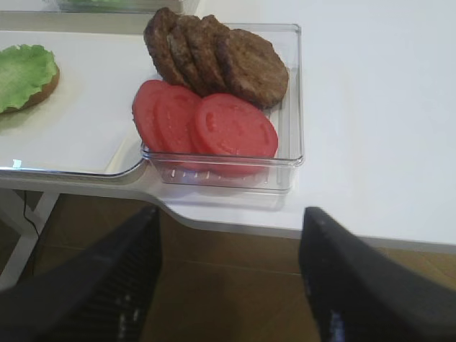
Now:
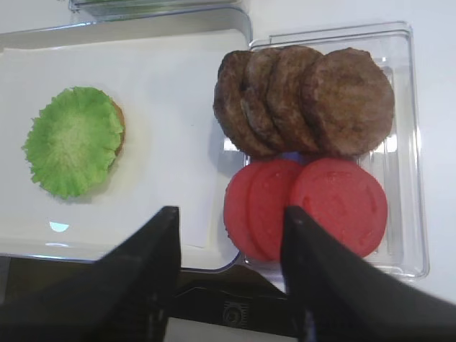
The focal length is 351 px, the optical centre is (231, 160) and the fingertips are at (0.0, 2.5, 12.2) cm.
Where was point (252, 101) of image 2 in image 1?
[176, 34]
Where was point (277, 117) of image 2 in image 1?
[194, 48]
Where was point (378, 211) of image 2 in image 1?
[270, 142]
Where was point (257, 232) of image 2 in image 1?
[162, 126]
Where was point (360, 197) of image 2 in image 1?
[256, 128]
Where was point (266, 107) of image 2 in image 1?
[187, 40]
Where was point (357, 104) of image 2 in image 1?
[259, 67]
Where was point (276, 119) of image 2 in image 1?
[193, 49]
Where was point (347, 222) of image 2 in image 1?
[243, 141]
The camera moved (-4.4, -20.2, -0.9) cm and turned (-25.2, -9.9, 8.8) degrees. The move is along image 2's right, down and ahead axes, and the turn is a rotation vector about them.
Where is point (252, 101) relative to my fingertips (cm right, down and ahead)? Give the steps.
Match in image 1: (176, 34)
Lens distortion: small
Corrected for the turn = (176, 34) rotated by (25.2, 9.9, -8.8) degrees = (192, -174)
Disparity in y = -174 − 101 = -275 px
Pixels from centre = -174 − 160 = -334 px
Depth = (focal length × move down − pixels from centre × move ahead) ÷ disparity = (351 × (-20.2) − (-334) × (-0.9)) ÷ (-275) = (-7090.2 − 300.6) ÷ (-275) = -7390.8 ÷ (-275) = 26.9 cm
Right of the camera = (x − centre x) × depth ÷ focal length = (252 − 231) × 26.9 ÷ 351 = 1.6 cm
Down from the camera = (y − centre y) × depth ÷ focal length = (101 − 160) × 26.9 ÷ 351 = -4.5 cm
Offset = (right, down, depth) − fingertips = (1.6, -4.5, 26.9) − (0.0, 2.5, 12.2) = (1.6, -7.0, 14.7) cm
Would the fingertips close on that exact spot? no
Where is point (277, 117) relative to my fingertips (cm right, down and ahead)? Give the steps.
Match in image 1: (194, 48)
Lens distortion: small
Corrected for the turn = (194, 48) rotated by (25.2, 9.9, -8.8) degrees = (218, -158)
Disparity in y = -158 − 117 = -275 px
Pixels from centre = -158 − 160 = -318 px
Depth = (focal length × move down − pixels from centre × move ahead) ÷ disparity = (351 × (-20.2) − (-318) × (-0.9)) ÷ (-275) = (-7090.2 − 286.2) ÷ (-275) = -7376.4 ÷ (-275) = 26.8 cm
Right of the camera = (x − centre x) × depth ÷ focal length = (277 − 231) × 26.8 ÷ 351 = 3.5 cm
Down from the camera = (y − centre y) × depth ÷ focal length = (117 − 160) × 26.8 ÷ 351 = -3.3 cm
Offset = (right, down, depth) − fingertips = (3.5, -3.3, 26.8) − (0.0, 2.5, 12.2) = (3.5, -5.8, 14.6) cm
Would the fingertips close on that exact spot? no
